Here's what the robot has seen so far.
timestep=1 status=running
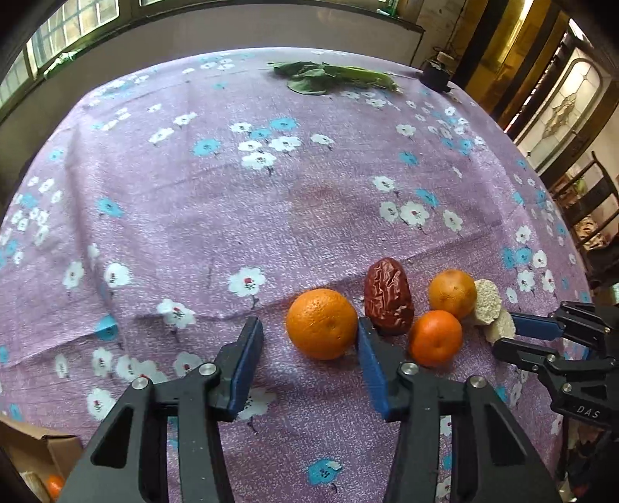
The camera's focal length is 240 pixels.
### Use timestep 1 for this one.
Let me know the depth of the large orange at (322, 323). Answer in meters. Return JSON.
{"answer_m": 0.102}

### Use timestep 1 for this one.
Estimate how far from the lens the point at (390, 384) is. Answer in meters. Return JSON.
{"answer_m": 0.069}

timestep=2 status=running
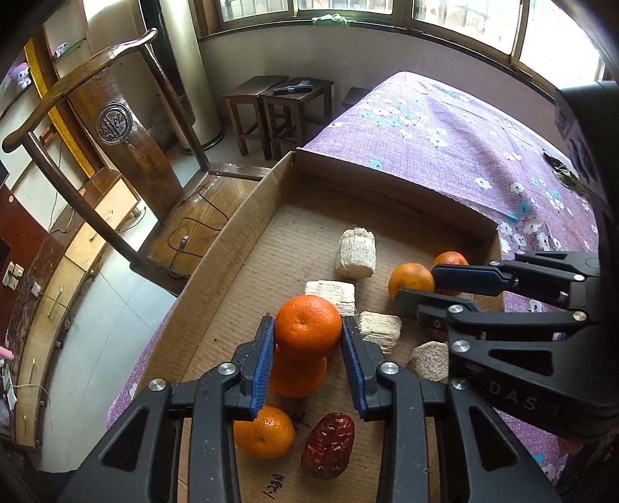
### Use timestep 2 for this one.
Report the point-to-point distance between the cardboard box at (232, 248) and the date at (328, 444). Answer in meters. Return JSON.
{"answer_m": 0.143}

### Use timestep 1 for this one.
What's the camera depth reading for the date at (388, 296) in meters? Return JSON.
{"answer_m": 0.119}

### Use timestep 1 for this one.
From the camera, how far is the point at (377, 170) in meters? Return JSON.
{"answer_m": 0.190}

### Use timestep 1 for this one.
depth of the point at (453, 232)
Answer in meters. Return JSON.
{"answer_m": 0.175}

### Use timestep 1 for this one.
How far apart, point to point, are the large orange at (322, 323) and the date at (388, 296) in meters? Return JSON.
{"answer_m": 0.040}

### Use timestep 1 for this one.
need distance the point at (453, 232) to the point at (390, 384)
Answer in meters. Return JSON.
{"answer_m": 0.158}

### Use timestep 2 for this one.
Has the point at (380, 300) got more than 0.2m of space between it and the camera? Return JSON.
{"answer": false}

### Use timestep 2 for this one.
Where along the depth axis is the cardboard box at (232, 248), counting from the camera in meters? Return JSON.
{"answer_m": 0.166}

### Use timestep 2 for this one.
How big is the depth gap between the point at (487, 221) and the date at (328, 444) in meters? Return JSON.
{"answer_m": 0.062}

